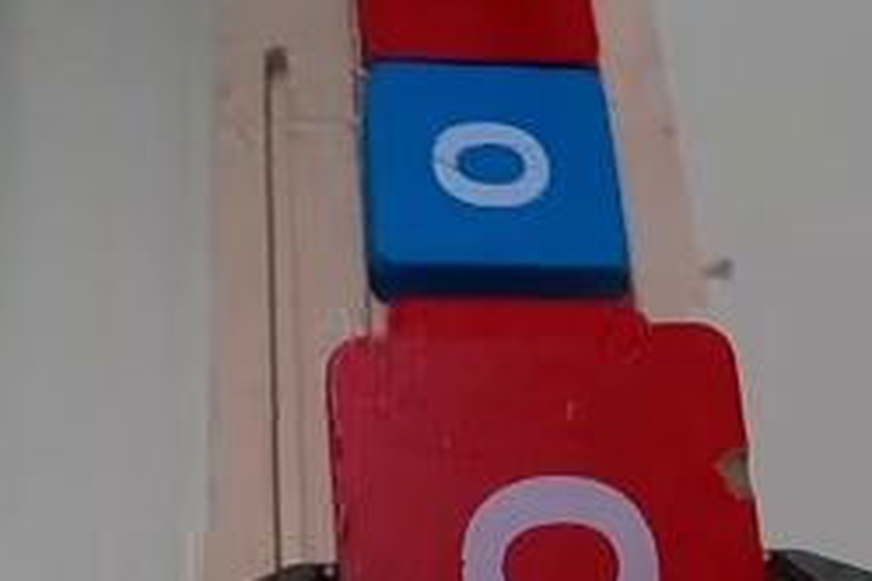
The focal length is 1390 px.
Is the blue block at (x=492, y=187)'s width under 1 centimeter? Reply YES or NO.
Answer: NO.
